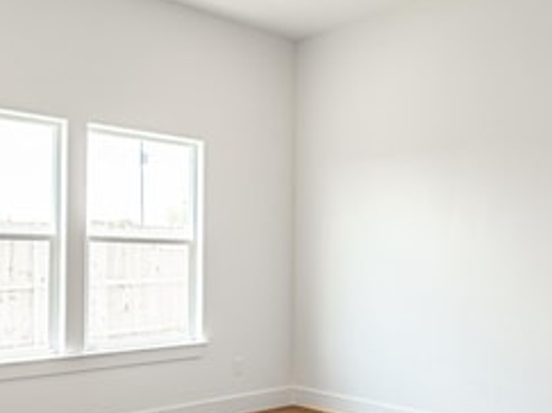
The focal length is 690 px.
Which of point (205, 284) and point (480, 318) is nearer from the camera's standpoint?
point (480, 318)

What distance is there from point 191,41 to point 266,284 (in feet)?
6.46

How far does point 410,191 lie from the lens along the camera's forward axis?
4.96 meters

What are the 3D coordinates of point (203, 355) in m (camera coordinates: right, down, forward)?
(-0.53, 1.12, 5.23)

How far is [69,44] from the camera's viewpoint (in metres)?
4.66

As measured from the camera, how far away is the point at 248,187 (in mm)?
5628

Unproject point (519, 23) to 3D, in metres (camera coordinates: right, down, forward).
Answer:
(1.54, -1.15, 4.34)

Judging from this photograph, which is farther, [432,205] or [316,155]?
[316,155]

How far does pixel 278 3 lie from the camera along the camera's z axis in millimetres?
5126

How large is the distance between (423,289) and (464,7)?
193 cm

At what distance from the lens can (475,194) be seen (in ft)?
14.8

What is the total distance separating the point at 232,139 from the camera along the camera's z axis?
5533 millimetres

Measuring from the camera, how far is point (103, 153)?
4.91m

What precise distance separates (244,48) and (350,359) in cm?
259

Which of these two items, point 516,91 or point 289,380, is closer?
point 516,91

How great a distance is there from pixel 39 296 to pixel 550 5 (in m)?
3.66

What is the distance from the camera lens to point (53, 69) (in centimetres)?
458

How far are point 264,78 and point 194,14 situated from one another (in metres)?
0.77

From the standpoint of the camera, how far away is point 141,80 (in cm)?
501

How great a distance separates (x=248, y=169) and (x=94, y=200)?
131 cm

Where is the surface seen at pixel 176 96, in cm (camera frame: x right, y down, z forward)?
(-70, -79, 519)
